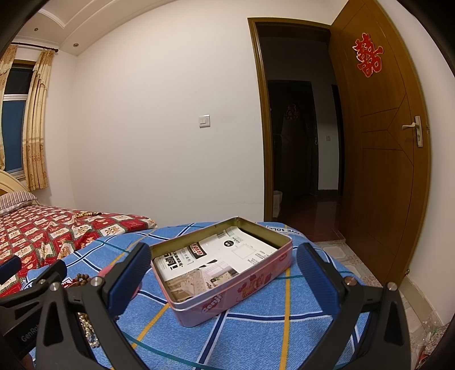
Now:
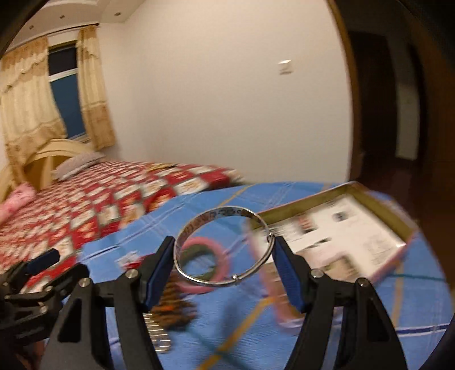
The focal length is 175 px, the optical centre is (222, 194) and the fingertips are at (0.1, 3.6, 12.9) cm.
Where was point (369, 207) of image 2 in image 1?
[253, 233]
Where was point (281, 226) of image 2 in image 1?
[177, 255]
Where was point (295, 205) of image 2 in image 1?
[186, 237]
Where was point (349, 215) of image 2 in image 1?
[236, 242]
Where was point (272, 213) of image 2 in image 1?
[166, 244]
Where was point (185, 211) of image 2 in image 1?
[107, 248]
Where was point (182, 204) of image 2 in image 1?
[105, 243]
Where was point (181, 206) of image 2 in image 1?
[104, 244]
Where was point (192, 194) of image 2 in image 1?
[112, 236]
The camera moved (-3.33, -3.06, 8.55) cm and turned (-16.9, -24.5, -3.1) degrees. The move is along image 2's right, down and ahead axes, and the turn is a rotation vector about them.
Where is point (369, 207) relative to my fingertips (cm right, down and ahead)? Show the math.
Same point in image 1: (253, 233)
Lens distortion: too large to triangulate
Estimated depth: about 20.1 cm
Right of the camera: about 23.1 cm
Down from the camera: about 2.0 cm
From the fingertips = (right, down, depth) - fingertips = (23.1, 2.0, 20.1) - (0.1, 3.6, 12.9) = (23.0, -1.6, 7.2) cm
Between the fingers? no
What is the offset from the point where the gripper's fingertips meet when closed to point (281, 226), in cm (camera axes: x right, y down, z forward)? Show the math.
Same point in image 1: (177, 255)
Lens distortion: too large to triangulate
Estimated depth: about 23.6 cm
Right of the camera: about 8.5 cm
Down from the camera: about 4.6 cm
From the fingertips = (right, down, depth) - fingertips = (8.5, 4.6, 23.6) - (0.1, 3.6, 12.9) = (8.4, 1.0, 10.7) cm
Between the fingers? no
